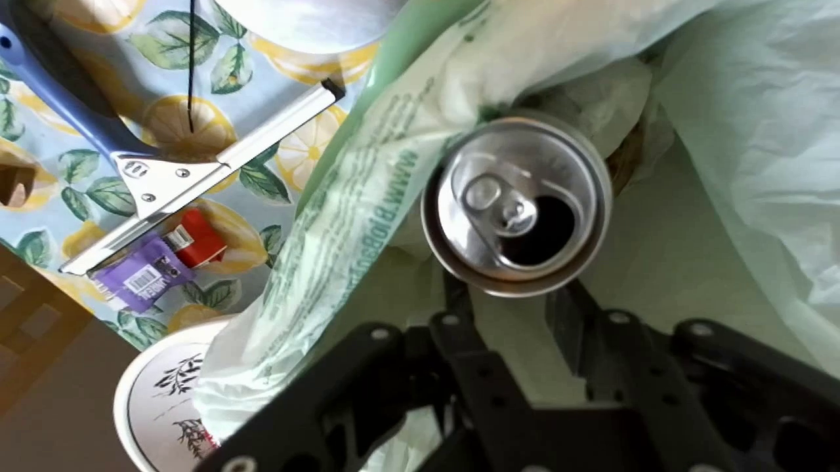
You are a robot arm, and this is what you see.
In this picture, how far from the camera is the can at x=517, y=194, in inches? Close to 5.5 inches.
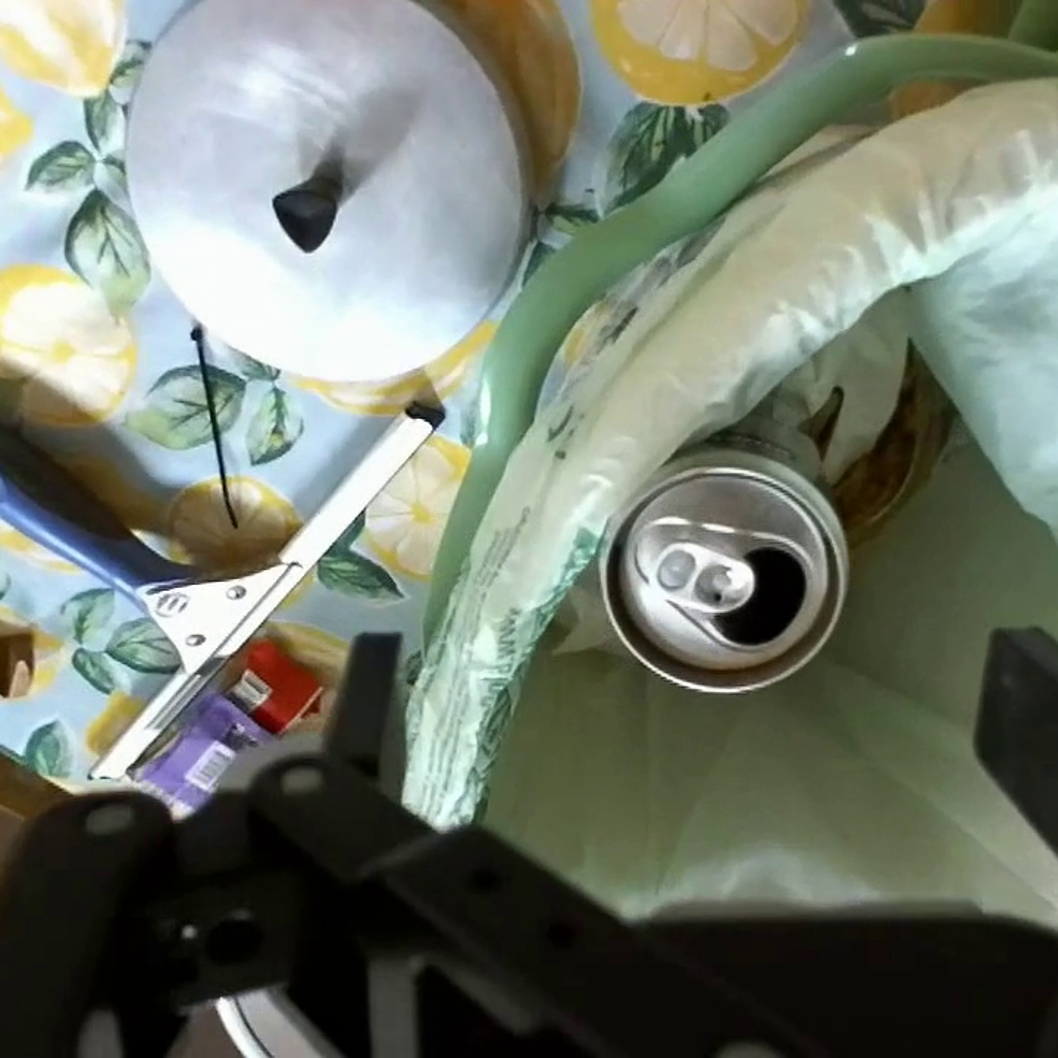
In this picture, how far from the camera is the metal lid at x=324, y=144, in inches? Close to 15.4 inches.
